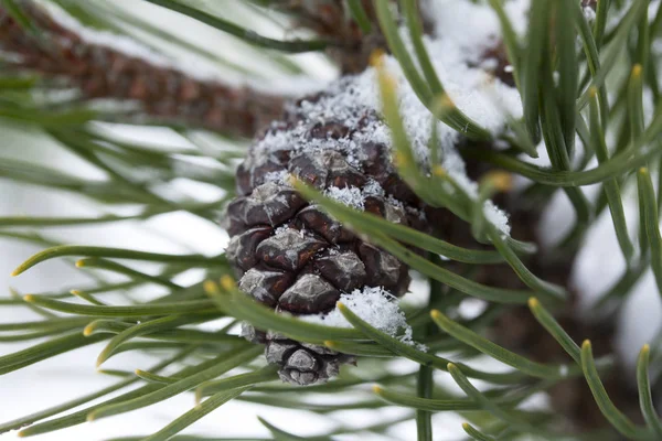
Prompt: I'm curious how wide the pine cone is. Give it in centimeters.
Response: 3 cm

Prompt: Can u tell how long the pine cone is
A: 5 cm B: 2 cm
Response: A

